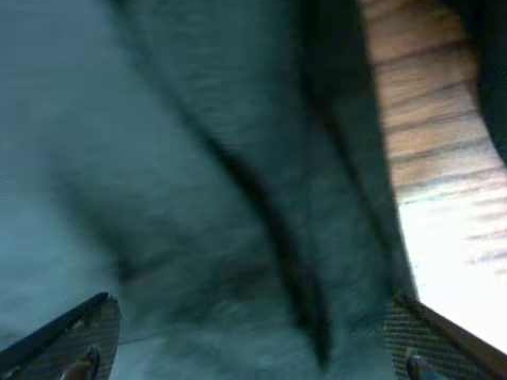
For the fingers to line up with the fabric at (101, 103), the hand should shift 41 millimetres left.
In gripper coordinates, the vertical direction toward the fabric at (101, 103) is up.
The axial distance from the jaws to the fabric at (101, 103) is 23 millimetres.
